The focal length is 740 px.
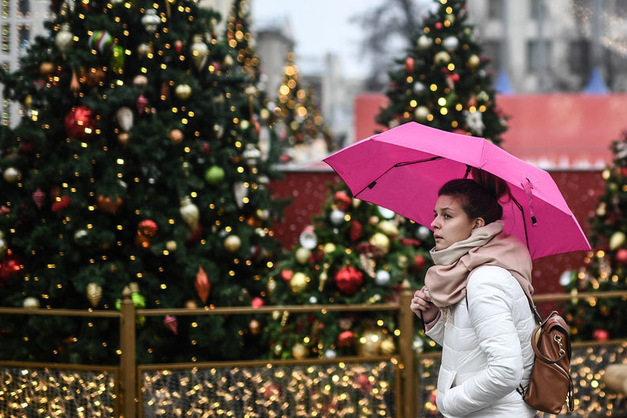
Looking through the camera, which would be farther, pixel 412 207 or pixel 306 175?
pixel 306 175

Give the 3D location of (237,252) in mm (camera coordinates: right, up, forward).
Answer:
(-651, -370, 6419)

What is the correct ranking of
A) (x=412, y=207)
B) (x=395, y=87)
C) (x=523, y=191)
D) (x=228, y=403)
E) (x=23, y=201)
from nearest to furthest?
(x=523, y=191) → (x=412, y=207) → (x=228, y=403) → (x=23, y=201) → (x=395, y=87)

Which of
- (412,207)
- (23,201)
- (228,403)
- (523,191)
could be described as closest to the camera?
(523,191)

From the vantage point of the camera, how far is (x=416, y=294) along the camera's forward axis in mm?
2986

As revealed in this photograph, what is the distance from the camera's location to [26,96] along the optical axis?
636 cm

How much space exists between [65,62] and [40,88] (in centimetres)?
34

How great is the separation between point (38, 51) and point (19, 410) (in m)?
2.99

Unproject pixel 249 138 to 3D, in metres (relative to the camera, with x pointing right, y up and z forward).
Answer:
(-0.61, 0.67, 7.06)

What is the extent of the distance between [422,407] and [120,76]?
3594mm

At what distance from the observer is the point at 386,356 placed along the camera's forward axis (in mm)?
5189

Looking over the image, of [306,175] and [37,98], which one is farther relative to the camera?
[306,175]

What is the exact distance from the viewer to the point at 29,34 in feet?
29.5

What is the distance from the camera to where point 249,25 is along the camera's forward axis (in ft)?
59.7

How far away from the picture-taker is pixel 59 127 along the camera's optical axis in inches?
245

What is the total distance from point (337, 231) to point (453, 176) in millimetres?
2829

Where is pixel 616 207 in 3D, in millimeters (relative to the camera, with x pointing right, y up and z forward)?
(2929, 10, 7091)

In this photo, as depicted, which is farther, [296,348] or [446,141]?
[296,348]

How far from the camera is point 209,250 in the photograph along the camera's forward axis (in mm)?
6330

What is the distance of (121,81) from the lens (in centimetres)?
624

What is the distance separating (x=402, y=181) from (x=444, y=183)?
0.99 feet

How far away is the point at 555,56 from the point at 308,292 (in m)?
45.7

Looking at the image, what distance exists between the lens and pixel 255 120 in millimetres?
7477
